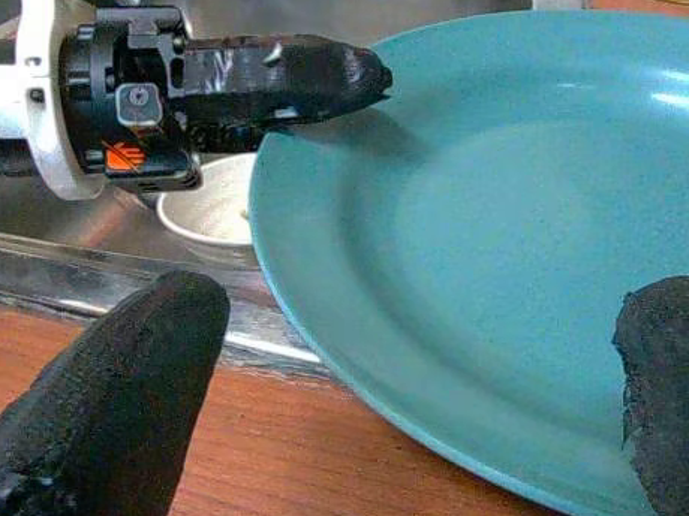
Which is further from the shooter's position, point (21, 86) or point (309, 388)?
point (21, 86)

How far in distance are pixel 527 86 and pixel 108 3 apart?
173 mm

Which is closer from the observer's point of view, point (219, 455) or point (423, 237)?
point (219, 455)

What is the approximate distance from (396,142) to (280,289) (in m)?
0.101

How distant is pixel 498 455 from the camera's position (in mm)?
116

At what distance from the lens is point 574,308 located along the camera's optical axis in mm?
166

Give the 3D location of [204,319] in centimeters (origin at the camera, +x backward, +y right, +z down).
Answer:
(-9.6, -2.2, 0.9)

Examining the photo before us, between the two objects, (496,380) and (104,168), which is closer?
(496,380)

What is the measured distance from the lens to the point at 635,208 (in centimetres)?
19.9

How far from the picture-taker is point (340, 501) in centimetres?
14.3

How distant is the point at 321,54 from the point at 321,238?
6.6 cm

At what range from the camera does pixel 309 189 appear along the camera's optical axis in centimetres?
19.5

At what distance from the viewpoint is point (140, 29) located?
205 mm

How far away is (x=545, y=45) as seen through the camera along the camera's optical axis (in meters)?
0.255

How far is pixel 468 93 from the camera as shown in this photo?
0.248m

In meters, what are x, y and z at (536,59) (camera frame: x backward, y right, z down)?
(-0.254, 0.083, -0.086)

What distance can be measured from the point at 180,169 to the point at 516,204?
0.119 metres

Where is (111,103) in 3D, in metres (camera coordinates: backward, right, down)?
(-0.200, -0.076, -0.051)

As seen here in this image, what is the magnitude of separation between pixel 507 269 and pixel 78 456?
141mm

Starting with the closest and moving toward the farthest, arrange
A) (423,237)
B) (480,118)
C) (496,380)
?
(496,380) < (423,237) < (480,118)

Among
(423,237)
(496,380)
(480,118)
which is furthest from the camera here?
(480,118)

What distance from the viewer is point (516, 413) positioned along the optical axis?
5.25 inches

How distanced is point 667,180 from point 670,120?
3.9cm
